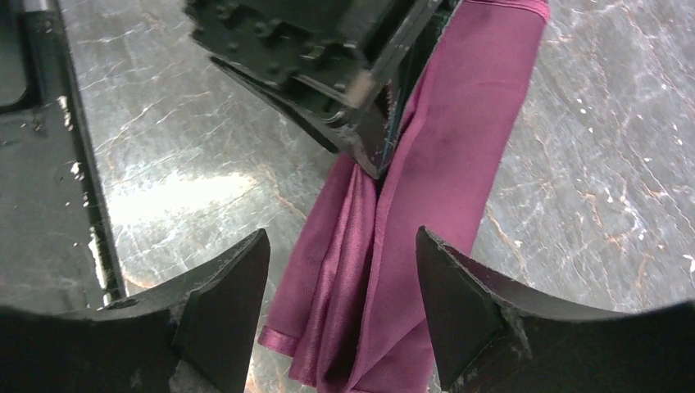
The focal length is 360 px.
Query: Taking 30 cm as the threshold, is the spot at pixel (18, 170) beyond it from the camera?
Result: No.
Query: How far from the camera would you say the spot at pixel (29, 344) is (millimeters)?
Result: 41 mm.
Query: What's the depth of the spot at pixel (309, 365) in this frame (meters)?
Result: 0.159 m.
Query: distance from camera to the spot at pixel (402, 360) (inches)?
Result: 6.7 in.
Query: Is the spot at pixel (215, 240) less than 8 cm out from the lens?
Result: No.
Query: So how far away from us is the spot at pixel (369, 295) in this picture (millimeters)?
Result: 167 mm.
